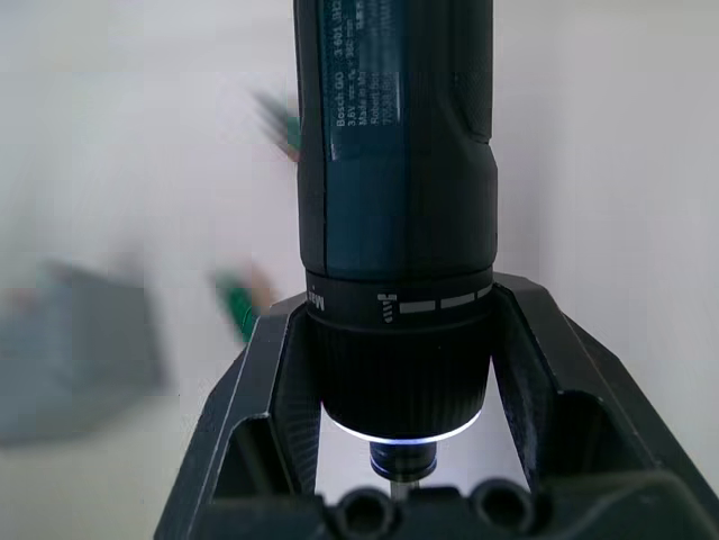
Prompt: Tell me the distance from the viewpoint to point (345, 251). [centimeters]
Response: The estimated depth of point (345, 251) from the camera is 7.2 cm.

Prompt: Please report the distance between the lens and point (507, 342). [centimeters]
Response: From the lens, point (507, 342) is about 7.9 cm away.

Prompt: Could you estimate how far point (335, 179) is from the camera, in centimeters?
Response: The camera depth at point (335, 179) is 7.1 cm.

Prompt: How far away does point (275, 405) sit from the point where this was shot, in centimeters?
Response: The camera depth at point (275, 405) is 6.3 cm.

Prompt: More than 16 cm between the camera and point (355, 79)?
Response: No

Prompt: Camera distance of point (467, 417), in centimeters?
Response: Point (467, 417) lies at roughly 8.5 cm from the camera.

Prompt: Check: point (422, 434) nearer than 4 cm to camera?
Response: No

